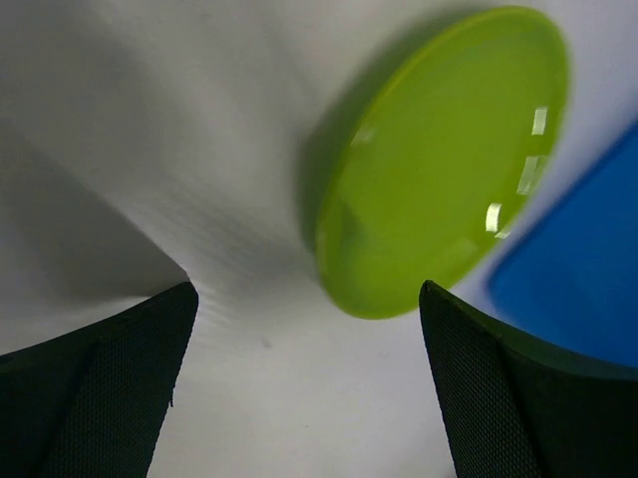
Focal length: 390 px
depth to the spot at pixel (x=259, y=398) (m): 0.216
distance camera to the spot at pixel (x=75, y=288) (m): 0.122
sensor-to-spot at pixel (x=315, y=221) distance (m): 0.162
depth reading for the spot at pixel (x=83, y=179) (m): 0.105
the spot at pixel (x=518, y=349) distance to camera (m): 0.082
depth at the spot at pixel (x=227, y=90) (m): 0.113
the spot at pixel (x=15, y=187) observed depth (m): 0.098
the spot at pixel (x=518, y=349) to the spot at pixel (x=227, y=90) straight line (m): 0.100
